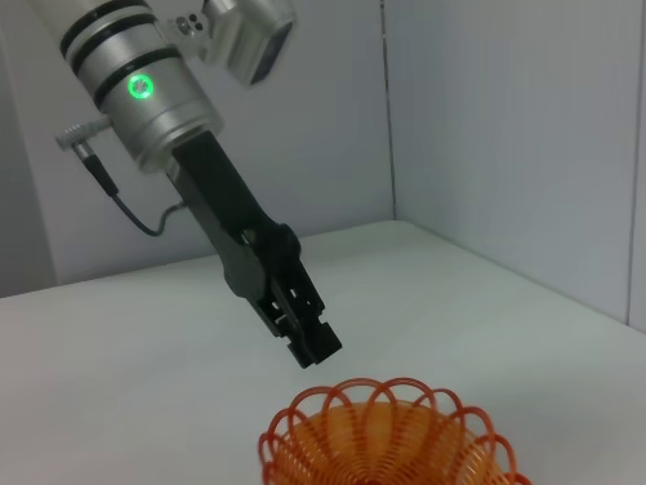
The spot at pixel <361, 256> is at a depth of 85.1 centimeters.
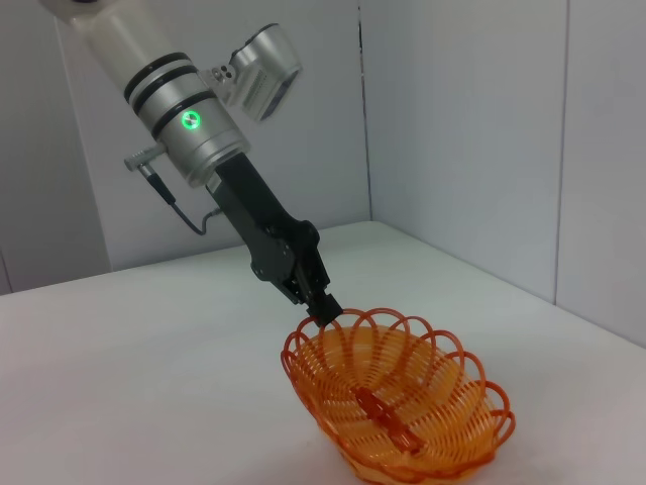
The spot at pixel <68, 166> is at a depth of 96.5 centimeters.
